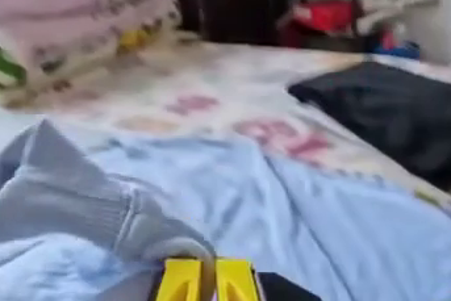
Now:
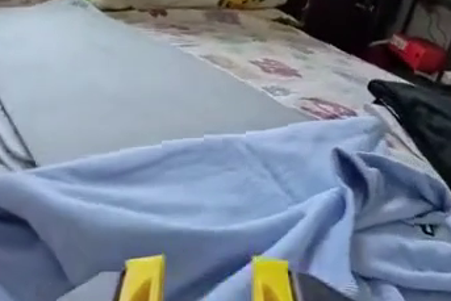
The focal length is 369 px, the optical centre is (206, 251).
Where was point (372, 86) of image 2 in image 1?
[292, 89]
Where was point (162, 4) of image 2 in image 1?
[62, 76]
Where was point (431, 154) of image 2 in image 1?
[375, 139]
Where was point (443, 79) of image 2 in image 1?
[359, 29]
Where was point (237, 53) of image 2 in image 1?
[149, 104]
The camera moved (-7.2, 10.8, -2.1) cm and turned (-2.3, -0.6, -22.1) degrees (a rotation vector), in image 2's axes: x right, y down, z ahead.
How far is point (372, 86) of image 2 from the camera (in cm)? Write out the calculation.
In image 1: (292, 89)
Lens distortion: too large to triangulate
Depth ≈ 85.2 cm
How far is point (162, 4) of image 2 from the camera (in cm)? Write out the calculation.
In image 1: (62, 76)
Lens distortion: too large to triangulate
Depth ≈ 143.2 cm
